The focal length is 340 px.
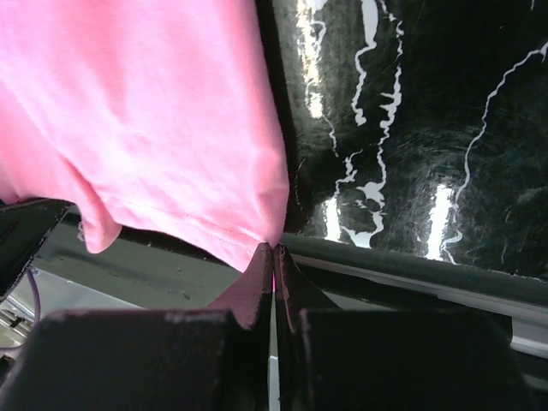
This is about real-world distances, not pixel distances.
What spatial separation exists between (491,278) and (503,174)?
56 millimetres

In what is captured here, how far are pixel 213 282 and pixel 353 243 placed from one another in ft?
0.405

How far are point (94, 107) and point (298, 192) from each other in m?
0.099

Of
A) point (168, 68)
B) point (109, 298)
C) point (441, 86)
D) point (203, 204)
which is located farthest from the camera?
point (109, 298)

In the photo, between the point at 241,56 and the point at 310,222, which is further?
the point at 310,222

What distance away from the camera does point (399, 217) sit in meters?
0.132

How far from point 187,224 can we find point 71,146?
73 millimetres

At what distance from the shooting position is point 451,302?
159 millimetres

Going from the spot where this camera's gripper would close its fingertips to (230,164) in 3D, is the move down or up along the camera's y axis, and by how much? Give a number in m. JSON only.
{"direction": "up", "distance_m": 0.038}

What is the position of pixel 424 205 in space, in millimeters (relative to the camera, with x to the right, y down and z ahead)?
(54, -2, 123)

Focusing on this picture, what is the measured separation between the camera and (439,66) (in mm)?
90

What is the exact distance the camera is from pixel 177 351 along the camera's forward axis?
1.26 inches

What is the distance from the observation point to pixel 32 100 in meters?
0.157

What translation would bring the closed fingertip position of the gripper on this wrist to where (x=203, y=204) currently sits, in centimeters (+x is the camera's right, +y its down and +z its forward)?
(-3.6, -2.2, 2.3)

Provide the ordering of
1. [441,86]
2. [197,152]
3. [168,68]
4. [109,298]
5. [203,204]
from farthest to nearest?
[109,298] > [203,204] > [197,152] > [168,68] > [441,86]

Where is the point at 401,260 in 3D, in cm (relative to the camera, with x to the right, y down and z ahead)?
(5.6, 2.3, 15.2)

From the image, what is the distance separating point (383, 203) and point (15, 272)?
0.839 feet

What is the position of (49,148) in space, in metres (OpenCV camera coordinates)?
(-0.131, -0.035, 0.190)

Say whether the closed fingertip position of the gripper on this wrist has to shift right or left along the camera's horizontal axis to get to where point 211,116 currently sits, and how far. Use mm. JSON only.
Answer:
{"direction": "left", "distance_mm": 24}

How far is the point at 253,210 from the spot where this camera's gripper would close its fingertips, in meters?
0.022

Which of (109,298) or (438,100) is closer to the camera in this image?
(438,100)

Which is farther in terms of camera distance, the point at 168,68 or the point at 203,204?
the point at 203,204

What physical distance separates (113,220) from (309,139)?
5.99 inches

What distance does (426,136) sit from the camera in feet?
0.345

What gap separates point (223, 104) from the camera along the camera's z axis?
0.124 meters

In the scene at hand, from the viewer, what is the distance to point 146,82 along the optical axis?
13.3cm

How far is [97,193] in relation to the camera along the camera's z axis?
0.202 m
